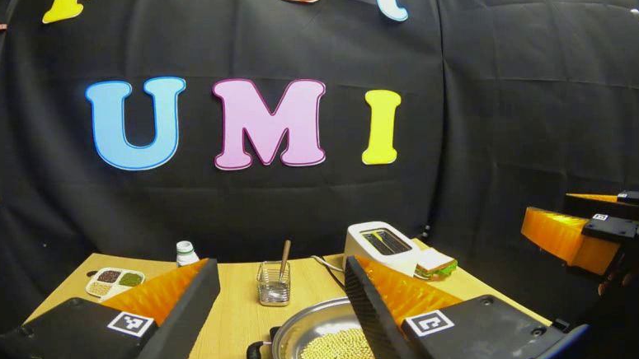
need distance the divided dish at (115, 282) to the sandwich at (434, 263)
86.2cm
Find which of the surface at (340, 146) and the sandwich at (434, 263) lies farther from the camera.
The surface at (340, 146)
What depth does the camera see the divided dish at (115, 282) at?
52.2cm
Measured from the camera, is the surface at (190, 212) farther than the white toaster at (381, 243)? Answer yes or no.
Yes
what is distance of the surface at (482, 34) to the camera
77.5cm
